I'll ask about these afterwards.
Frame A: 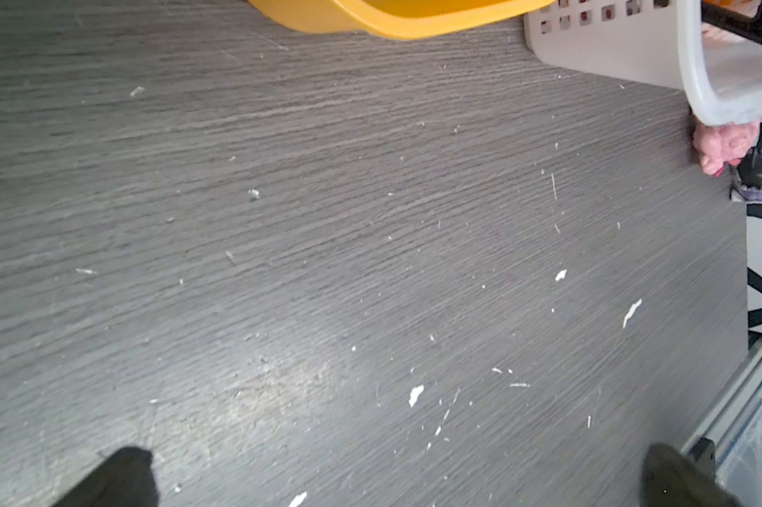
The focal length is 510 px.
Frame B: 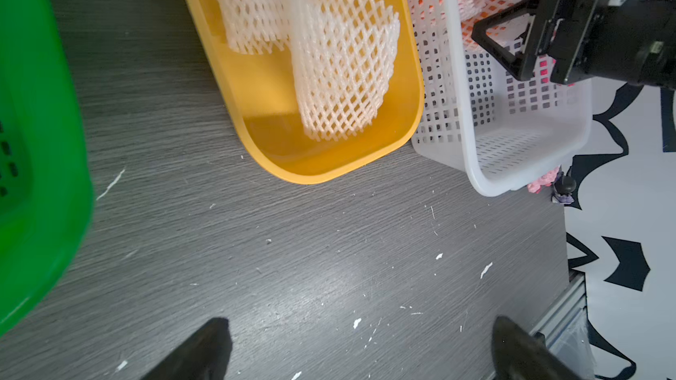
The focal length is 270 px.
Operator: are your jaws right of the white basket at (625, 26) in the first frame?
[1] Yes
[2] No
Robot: [2] No
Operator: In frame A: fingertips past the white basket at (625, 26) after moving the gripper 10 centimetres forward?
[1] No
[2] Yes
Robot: [1] No
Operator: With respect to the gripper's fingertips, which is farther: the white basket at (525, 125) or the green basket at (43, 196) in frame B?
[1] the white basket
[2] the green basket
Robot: [1] the white basket
